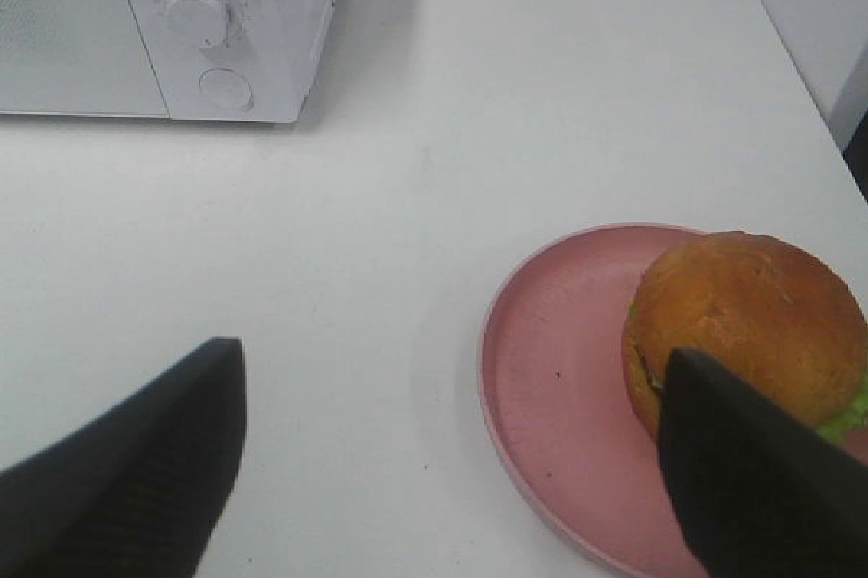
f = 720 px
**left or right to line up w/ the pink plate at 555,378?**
Right

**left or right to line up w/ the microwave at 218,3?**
Left

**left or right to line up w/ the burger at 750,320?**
Right

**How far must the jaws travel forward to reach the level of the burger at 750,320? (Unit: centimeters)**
About 16.3 cm

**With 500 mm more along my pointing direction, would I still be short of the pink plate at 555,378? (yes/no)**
No

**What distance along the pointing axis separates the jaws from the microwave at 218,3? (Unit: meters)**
About 0.363 m

